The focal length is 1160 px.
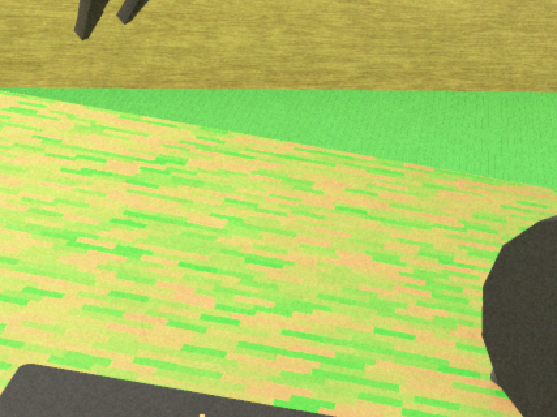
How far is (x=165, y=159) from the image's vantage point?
1.033 metres

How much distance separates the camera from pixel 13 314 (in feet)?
2.500

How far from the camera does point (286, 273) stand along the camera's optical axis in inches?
33.93

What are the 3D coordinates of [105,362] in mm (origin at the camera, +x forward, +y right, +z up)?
(722, -107, -96)

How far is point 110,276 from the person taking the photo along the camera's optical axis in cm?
82.4

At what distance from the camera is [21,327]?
0.748 m

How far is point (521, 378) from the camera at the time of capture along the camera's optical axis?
1.599 ft

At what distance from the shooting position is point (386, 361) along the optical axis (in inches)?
30.05

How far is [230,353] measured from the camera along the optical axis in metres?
0.749

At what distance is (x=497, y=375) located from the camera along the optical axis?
49.7 cm

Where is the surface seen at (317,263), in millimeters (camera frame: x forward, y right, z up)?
(882, 30, -42)
